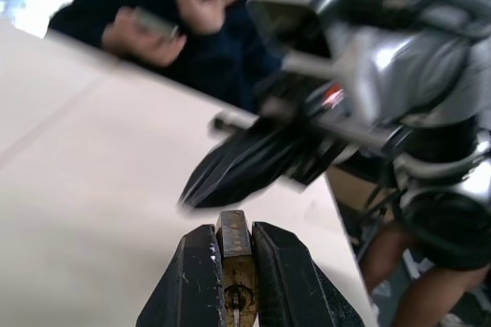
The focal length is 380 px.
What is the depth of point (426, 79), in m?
0.202
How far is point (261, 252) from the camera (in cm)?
8.5
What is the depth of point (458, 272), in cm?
119.8
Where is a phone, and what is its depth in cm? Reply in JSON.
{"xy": [146, 19], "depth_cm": 59.8}
